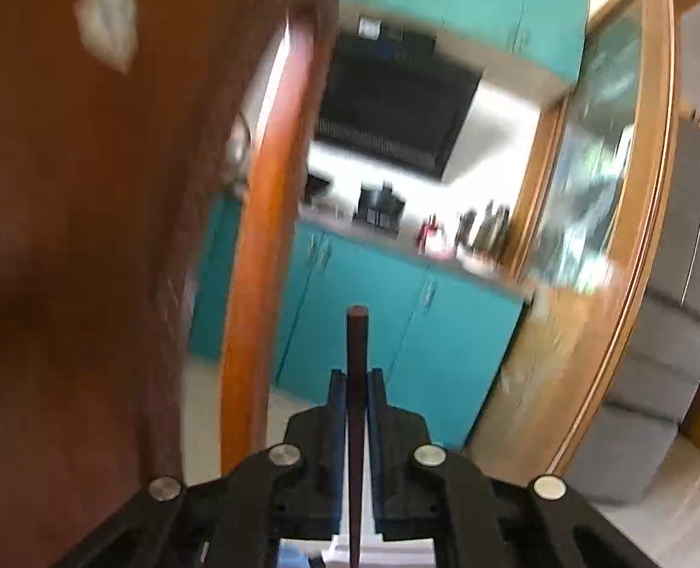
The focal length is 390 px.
Relative to the camera, pixel 441,432 is deeper than pixel 327,557 by 1294 millimeters.
Pixel 40,139 is at a depth of 75 millimeters.
From the viewpoint of this photo, pixel 397,377 is 1501 millimeters away.
Pixel 627,237 sits 861 millimeters from the camera.
The camera sees pixel 453,482 at a depth of 68 millimeters.
